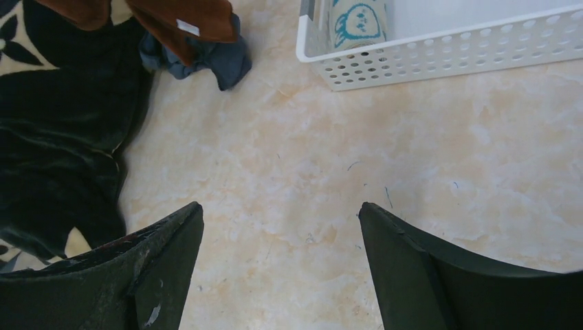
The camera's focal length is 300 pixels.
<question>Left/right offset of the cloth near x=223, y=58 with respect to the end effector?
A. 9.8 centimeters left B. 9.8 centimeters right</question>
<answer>A</answer>
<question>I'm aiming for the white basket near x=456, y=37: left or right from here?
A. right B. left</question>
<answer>A</answer>
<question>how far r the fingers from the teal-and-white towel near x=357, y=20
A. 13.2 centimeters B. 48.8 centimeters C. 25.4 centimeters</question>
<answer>C</answer>
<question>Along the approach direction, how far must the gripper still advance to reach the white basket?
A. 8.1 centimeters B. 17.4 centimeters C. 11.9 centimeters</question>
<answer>B</answer>
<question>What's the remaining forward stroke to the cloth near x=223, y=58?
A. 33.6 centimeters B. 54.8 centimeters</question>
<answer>A</answer>
